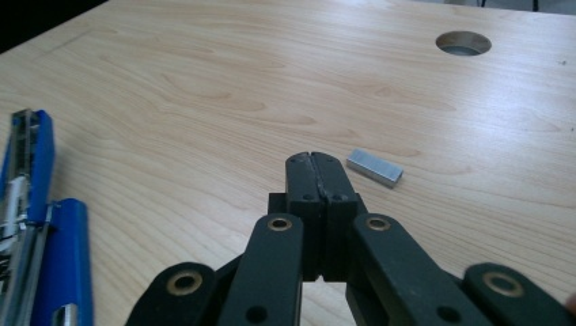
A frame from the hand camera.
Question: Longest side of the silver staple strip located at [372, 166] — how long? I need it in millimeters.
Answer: 36 mm.

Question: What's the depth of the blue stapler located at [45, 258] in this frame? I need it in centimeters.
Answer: 17.7 cm.

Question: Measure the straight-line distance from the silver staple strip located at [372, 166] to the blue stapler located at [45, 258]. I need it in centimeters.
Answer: 21.2 cm.

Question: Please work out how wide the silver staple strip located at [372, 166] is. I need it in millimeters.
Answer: 15 mm.

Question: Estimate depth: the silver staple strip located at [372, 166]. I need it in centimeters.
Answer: 19.8 cm.

